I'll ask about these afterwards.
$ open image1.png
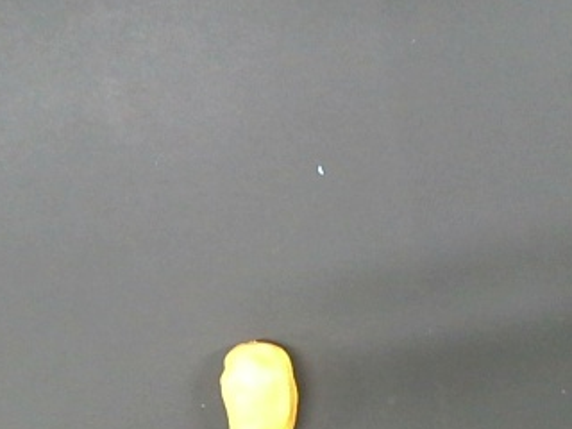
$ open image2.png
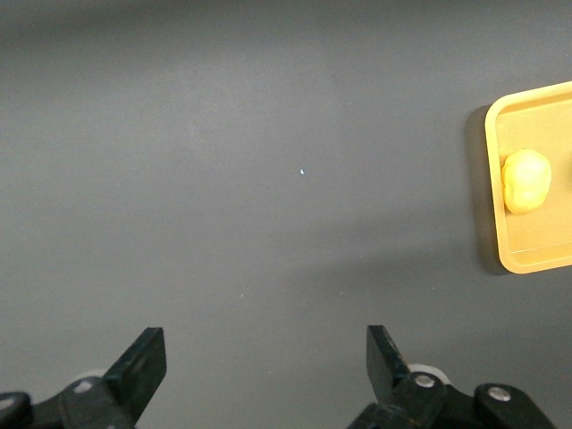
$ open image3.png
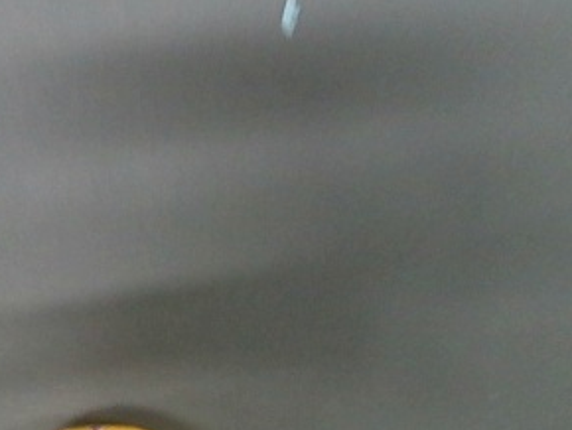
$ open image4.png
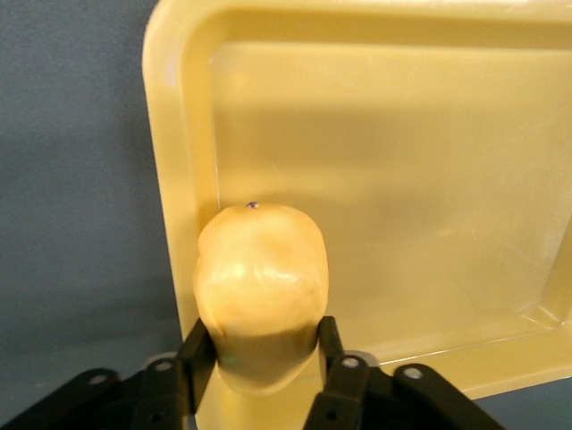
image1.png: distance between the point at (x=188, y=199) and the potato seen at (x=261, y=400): 17.0 cm
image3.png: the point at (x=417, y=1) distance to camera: 24.8 cm
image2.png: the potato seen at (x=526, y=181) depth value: 47.4 cm
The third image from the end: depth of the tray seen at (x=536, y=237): 53.5 cm
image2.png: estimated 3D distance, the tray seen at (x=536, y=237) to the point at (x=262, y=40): 51.3 cm
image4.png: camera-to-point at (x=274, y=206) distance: 14.6 cm
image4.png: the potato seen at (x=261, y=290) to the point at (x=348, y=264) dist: 10.4 cm
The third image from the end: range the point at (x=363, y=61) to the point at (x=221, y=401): 59.9 cm
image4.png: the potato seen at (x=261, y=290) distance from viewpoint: 13.0 cm
